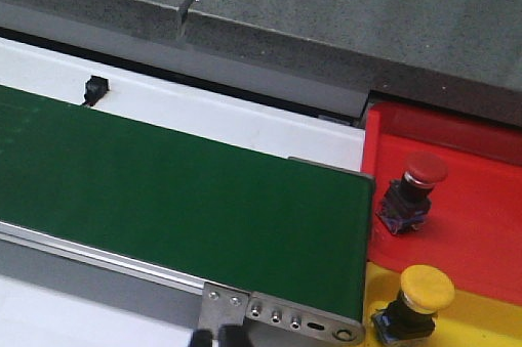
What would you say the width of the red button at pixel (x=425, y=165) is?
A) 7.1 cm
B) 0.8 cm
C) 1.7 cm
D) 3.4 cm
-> D
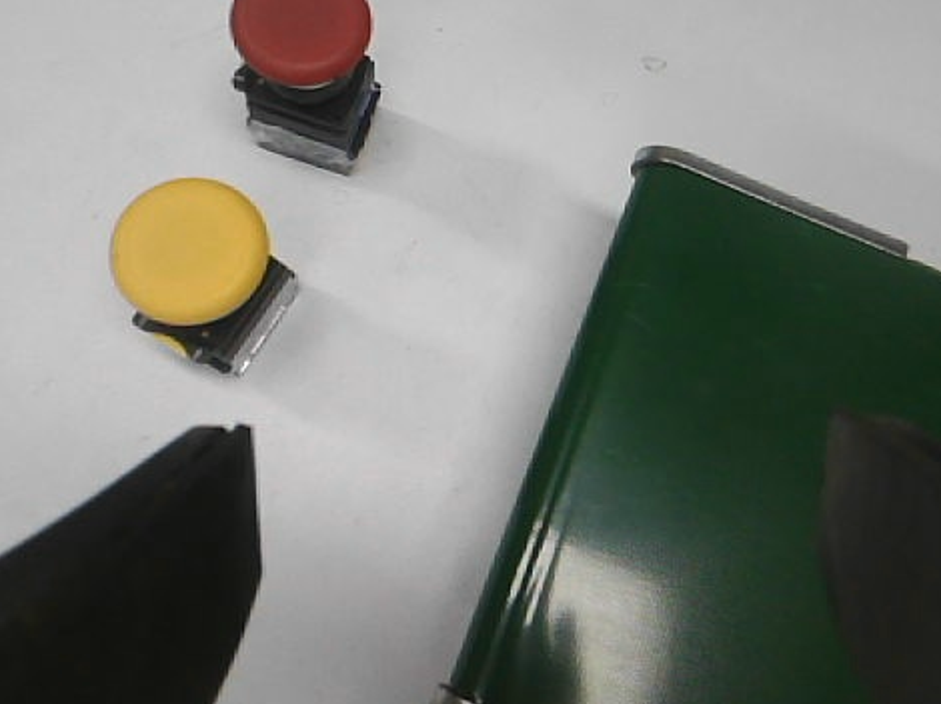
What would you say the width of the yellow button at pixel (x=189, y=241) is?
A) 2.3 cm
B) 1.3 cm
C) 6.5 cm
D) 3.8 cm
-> D
